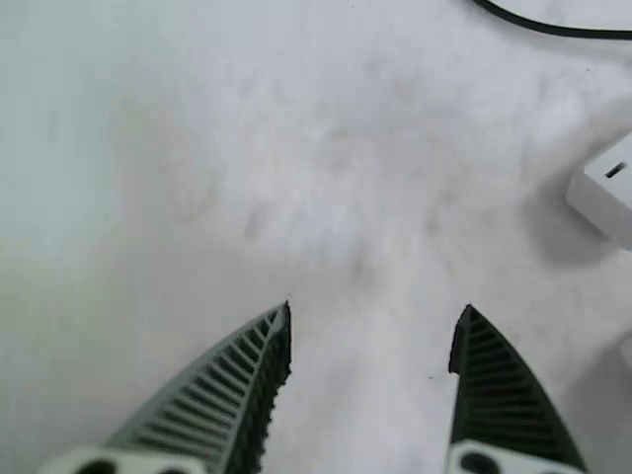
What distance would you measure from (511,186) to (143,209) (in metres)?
0.125

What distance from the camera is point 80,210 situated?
16.5 cm

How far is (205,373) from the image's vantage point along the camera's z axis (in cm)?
9.3

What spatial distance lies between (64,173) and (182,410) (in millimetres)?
120

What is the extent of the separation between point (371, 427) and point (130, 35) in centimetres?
16.3

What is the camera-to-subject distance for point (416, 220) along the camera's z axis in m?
0.147

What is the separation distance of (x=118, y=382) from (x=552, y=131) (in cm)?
16.7

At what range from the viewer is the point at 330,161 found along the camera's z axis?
0.154 meters

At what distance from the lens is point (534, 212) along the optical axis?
143 millimetres

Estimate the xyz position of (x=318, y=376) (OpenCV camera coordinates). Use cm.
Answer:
(0.4, 4.7, 14.7)

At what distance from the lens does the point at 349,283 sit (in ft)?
0.487

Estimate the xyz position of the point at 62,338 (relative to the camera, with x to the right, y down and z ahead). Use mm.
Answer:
(-87, 38, 161)

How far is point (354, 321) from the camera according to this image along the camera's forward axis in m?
0.147

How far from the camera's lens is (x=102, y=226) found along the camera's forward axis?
0.536 ft

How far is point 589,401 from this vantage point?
0.135 m

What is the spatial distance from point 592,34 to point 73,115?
182 mm

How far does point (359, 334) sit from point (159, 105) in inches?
4.26

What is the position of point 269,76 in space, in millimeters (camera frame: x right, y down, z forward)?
(-13, -55, 160)
